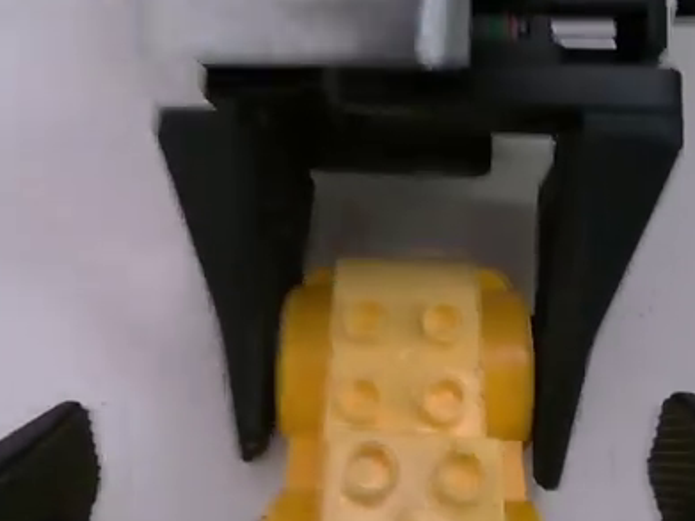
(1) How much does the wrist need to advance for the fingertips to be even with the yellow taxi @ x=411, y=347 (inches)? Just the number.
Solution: 1.6
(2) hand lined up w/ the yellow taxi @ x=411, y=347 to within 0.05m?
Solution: Yep.
